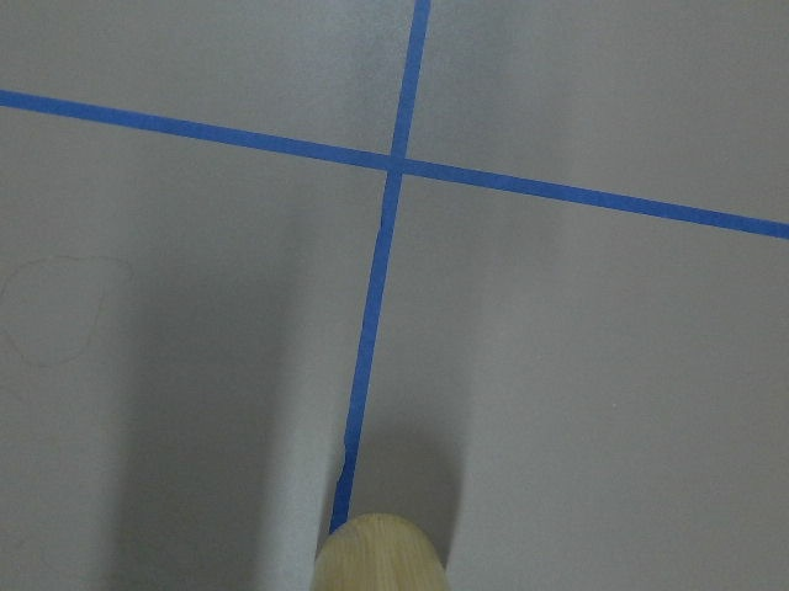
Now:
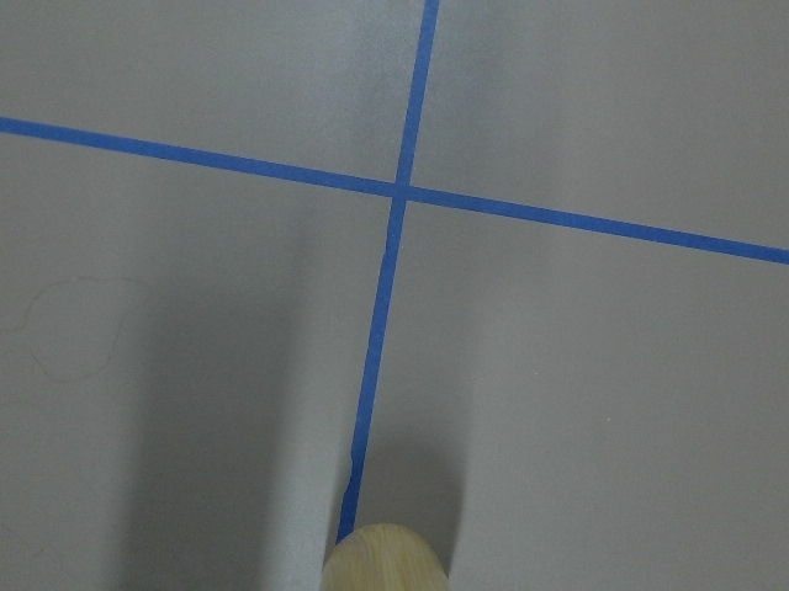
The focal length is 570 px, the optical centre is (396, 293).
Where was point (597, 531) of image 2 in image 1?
[601, 520]
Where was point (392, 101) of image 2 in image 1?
[387, 67]
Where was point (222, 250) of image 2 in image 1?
[207, 227]
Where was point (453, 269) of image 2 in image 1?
[451, 247]
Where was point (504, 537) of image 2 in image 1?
[504, 527]
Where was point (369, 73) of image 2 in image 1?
[362, 36]
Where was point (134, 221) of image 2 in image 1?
[113, 196]
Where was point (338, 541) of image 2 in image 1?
[331, 531]
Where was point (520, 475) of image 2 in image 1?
[522, 463]
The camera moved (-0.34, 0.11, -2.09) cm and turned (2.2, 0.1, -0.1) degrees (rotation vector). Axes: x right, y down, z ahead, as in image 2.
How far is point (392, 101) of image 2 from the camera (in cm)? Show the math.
In image 1: (387, 67)
Lens distortion: small
With the camera's turn undone = (387, 67) rotated by (-2.2, -0.1, 0.1) degrees = (387, 92)
Shift in y = 92 - 101 = -9 px, too small to triangulate
Estimated depth ≈ 39.8 cm
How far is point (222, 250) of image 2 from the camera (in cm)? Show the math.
In image 1: (207, 227)
Lens distortion: small
With the camera's turn undone = (207, 227) rotated by (-2.2, -0.1, 0.1) degrees = (207, 249)
Shift in x = 207 - 222 = -15 px
Pixels from centre = 207 - 396 = -189 px
Depth = (focal length · move right - pixels from centre · move ahead) / shift = (570 · (-0.34) - (-189) · (-2.09)) / (-15) = (-193.8 - 395.01) / (-15) = -588.81 / (-15) = 39.3 cm
